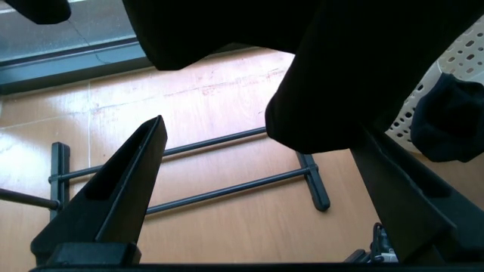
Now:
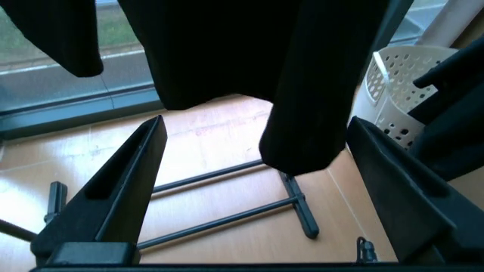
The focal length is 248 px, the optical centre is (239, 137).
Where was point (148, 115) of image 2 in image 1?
[150, 71]
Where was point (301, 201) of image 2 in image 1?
[313, 172]
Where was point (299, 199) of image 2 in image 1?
[311, 170]
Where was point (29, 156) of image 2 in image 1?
[28, 114]
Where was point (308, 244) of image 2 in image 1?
[317, 216]
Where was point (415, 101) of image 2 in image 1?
[460, 63]
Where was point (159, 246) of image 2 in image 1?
[164, 212]
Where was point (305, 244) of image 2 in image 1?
[315, 216]
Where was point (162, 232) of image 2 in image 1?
[167, 197]
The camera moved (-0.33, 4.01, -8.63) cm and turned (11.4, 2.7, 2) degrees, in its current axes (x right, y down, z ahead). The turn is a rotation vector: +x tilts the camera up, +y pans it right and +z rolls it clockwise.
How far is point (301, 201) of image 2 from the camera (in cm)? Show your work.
Same point in image 1: (313, 172)
Lens distortion: small
With the camera's turn undone = (313, 172) rotated by (-11.4, -2.7, -2) degrees = (306, 221)
Disparity in y = 221 - 201 = 20 px
Pixels from centre = 221 - 137 = 84 px
Depth = (focal length · move down - pixels from centre · move ahead) / disparity = (248 · 4.01 - 84 · (-8.63)) / 20 = (994.48 - (-724.92)) / 20 = 1719.4 / 20 = 86.0 cm
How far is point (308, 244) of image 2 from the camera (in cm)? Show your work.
Same point in image 1: (317, 216)
Lens distortion: small
With the camera's turn undone = (317, 216) rotated by (-11.4, -2.7, -2) degrees = (314, 270)
Disparity in y = 270 - 244 = 26 px
Pixels from centre = 270 - 137 = 133 px
Depth = (focal length · move down - pixels from centre · move ahead) / disparity = (248 · 4.01 - 133 · (-8.63)) / 26 = (994.48 - (-1147.79)) / 26 = 2142.27 / 26 = 82.4 cm
